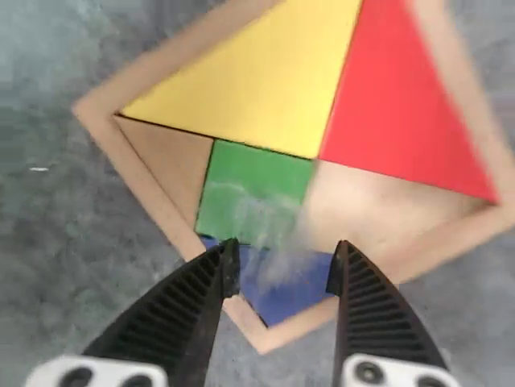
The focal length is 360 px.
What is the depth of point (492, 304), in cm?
15.5
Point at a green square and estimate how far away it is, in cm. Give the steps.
Pixel: (254, 187)
Edges: (204, 185), (300, 207)
Size in the image = √((300 - 204)² + (207 - 185)²) = 98 px
Physical size ≈ 3.6 cm
Distance from the camera = focal length · physical size / size in the image = 360 · 3.6 / 98 = 13.2 cm
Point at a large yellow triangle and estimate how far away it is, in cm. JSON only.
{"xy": [261, 89], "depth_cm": 12.2}
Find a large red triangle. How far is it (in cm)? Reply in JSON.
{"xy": [396, 125], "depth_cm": 12.8}
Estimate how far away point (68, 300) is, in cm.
14.9
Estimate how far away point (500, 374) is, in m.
0.167
